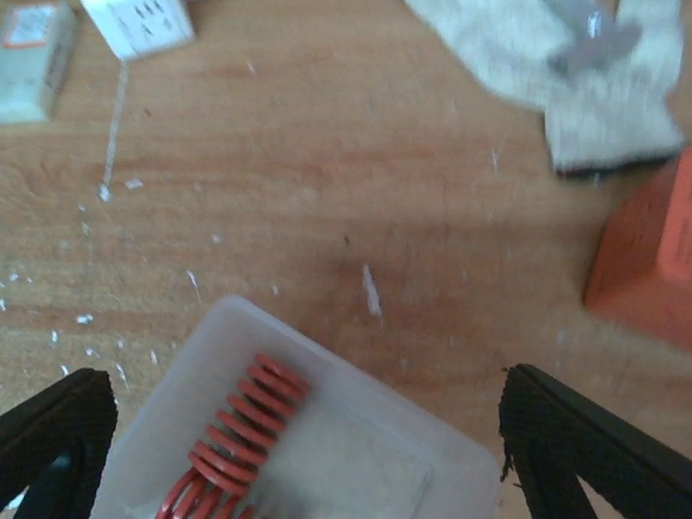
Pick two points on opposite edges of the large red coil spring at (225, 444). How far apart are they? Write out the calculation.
Real size: about 2.5 cm
Endpoints: (206, 433), (260, 465)
Size in the image = sqrt((260 - 206)^2 + (465 - 433)^2) = 63 px
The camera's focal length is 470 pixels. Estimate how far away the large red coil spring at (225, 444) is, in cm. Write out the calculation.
Depth = focal length * real size / size in the image = 470 * 2.5 / 63 = 18.7 cm
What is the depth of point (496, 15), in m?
0.30
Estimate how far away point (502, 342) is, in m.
0.22
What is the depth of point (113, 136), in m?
0.30
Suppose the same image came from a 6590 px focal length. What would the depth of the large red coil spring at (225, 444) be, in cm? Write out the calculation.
Depth = focal length * real size / size in the image = 6590 * 2.5 / 63 = 261.5 cm
